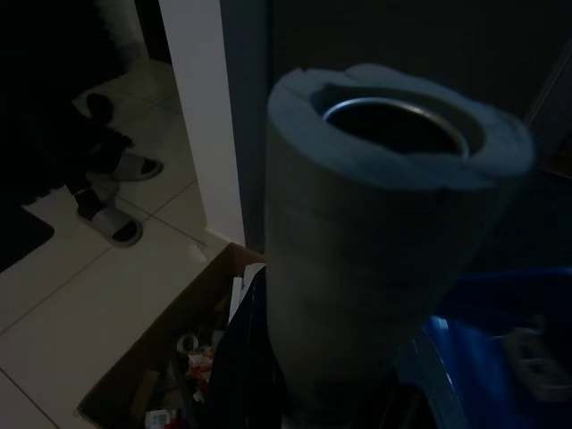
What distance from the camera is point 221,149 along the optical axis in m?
0.81

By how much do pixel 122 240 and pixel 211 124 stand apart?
592mm

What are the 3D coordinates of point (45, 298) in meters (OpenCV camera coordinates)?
(-0.684, 0.239, 1.022)

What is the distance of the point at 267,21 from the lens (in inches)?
26.68

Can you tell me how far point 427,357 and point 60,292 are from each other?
1.20 metres

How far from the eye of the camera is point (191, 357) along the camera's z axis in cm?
79.1

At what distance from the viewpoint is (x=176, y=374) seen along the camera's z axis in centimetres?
78.3

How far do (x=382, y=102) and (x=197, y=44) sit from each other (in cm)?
67.7

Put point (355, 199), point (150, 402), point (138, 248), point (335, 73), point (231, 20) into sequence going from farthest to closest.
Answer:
point (138, 248) > point (150, 402) > point (231, 20) > point (335, 73) > point (355, 199)

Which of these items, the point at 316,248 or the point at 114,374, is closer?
the point at 316,248

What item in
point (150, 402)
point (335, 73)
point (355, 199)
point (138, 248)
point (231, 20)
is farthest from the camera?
point (138, 248)

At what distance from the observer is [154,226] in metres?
1.23

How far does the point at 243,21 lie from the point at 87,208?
85.1cm

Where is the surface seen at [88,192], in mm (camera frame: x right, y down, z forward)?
(-648, -68, 1186)

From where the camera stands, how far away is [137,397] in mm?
792

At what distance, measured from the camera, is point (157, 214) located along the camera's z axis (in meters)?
1.27

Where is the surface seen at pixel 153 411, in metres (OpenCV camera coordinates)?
(-0.286, 0.422, 0.771)

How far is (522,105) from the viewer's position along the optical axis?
557mm

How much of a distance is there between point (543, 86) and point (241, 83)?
1.633ft

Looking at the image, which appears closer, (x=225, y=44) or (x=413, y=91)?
(x=413, y=91)

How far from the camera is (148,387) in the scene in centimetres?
79.6

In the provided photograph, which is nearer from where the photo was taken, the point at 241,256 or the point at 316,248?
the point at 316,248

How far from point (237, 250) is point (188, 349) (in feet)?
0.84
